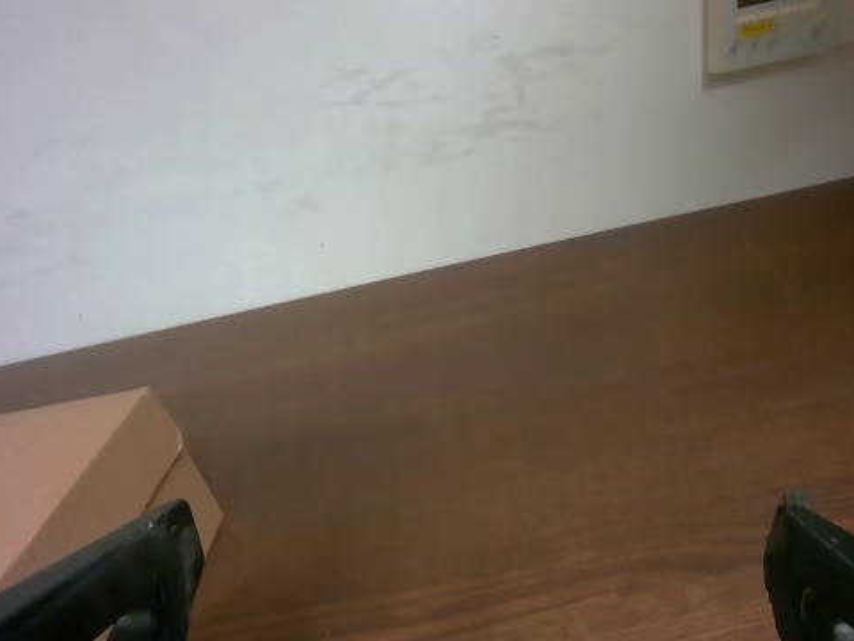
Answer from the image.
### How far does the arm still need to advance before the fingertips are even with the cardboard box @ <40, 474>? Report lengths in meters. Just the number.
0.125

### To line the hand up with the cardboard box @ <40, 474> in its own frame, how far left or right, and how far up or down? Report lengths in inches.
7.6 to the left, 3.7 down

